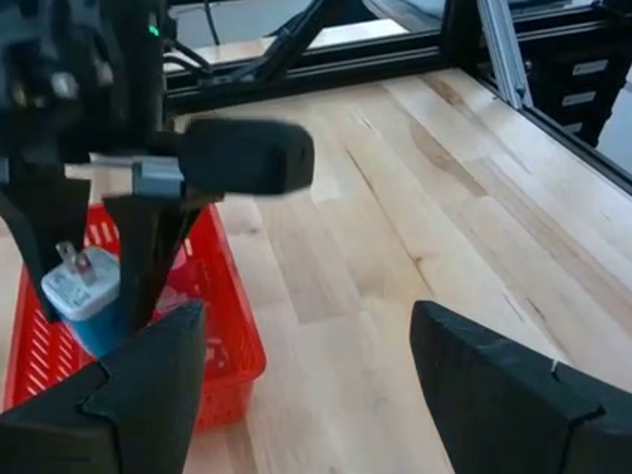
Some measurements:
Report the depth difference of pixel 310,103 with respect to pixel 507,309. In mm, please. 200 millimetres
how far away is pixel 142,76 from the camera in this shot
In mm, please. 181 millimetres
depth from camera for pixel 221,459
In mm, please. 232 millimetres
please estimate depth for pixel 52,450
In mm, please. 42 millimetres
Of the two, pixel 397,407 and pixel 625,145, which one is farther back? Pixel 625,145
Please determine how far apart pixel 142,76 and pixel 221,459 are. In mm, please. 180 millimetres
